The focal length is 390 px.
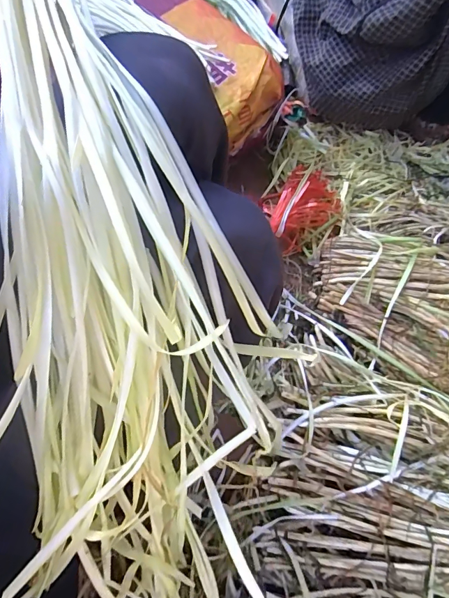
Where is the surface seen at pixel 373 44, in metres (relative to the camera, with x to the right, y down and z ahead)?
(0.241, -0.417, 0.596)

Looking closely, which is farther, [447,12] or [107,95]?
[447,12]

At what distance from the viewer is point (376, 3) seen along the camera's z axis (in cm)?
56.6

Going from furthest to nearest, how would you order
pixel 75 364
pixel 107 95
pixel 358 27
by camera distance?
1. pixel 358 27
2. pixel 75 364
3. pixel 107 95

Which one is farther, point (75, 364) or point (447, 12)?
point (447, 12)

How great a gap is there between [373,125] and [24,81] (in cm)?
75.2

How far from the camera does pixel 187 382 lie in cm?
24.8

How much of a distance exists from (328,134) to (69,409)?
770mm

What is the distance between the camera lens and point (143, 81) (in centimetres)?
20.1

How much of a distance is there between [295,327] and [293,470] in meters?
0.191

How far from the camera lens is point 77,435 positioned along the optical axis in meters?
0.235

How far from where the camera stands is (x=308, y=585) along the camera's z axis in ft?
1.670

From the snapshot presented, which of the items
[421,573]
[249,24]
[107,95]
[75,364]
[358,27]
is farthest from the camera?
[249,24]

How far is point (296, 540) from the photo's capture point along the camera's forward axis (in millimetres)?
519

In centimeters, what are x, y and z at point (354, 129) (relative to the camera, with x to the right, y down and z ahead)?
(27.4, -36.7, 80.0)

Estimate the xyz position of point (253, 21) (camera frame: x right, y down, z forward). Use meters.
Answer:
(0.062, -0.607, 0.786)

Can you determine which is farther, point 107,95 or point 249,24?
point 249,24

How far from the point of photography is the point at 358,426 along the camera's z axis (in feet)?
1.704

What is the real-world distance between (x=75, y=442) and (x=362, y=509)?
412 millimetres

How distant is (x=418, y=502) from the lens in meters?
0.505

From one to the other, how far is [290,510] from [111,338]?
40.6cm

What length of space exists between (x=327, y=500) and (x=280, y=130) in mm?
660

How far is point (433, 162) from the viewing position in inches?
30.12
